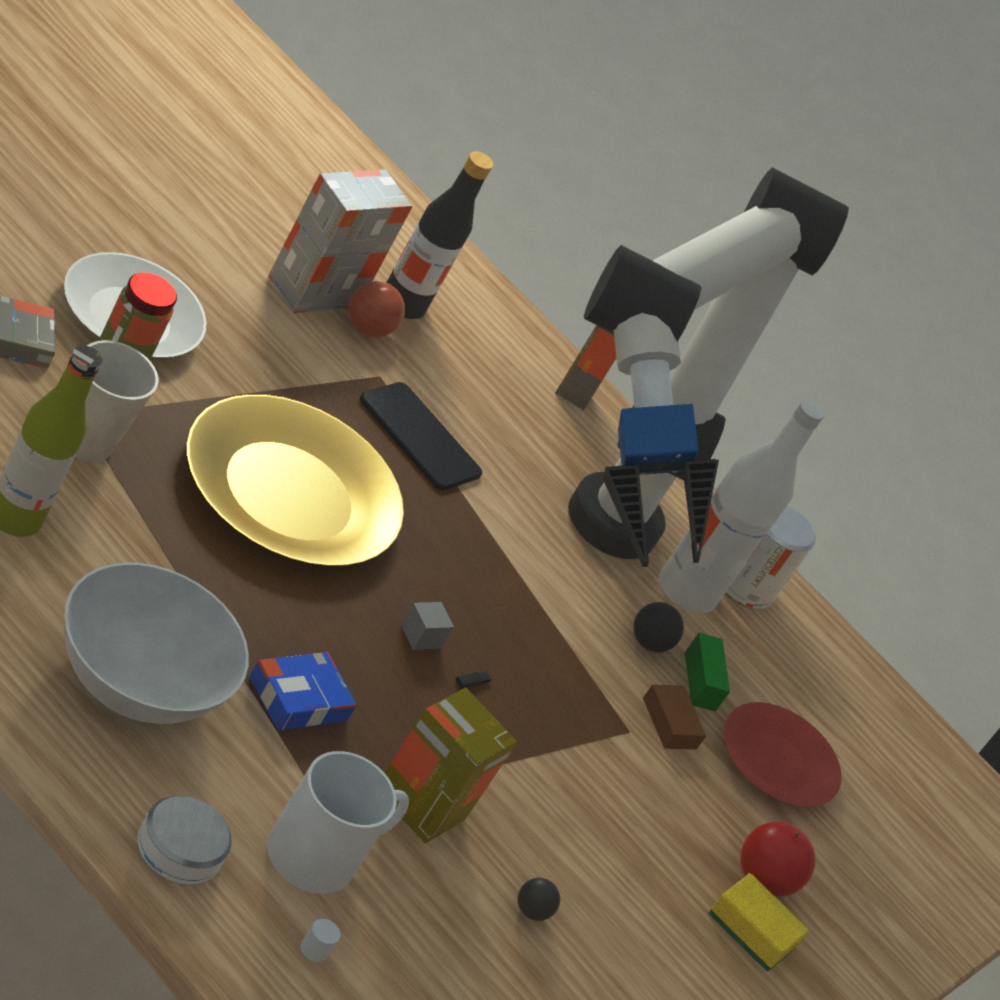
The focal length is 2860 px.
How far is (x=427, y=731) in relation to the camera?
2.806 metres

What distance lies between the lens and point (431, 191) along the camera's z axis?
513.4 cm

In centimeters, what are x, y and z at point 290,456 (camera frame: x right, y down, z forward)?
(-23.3, -4.8, 317.4)

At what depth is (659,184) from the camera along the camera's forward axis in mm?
5481

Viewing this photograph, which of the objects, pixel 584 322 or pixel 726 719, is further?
pixel 584 322

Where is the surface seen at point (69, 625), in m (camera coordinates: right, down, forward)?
(-0.422, 0.123, 2.797)

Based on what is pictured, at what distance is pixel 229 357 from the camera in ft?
10.685

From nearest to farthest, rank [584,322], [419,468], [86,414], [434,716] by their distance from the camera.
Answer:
1. [434,716]
2. [86,414]
3. [419,468]
4. [584,322]

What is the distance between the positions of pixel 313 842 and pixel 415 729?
0.175m

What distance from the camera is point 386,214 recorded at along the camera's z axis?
3.310m

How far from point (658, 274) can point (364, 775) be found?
24.00 inches

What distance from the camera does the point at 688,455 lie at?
290.1cm

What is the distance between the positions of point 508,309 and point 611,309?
0.626 m

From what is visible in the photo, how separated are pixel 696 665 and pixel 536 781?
298 mm

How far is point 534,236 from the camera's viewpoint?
5.175 metres

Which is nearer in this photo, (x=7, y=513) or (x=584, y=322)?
(x=7, y=513)

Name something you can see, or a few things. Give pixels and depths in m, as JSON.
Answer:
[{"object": "box", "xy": [302, 690], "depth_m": 2.891}, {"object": "plate", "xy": [295, 479], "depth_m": 3.150}]

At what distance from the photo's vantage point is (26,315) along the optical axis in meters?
3.116
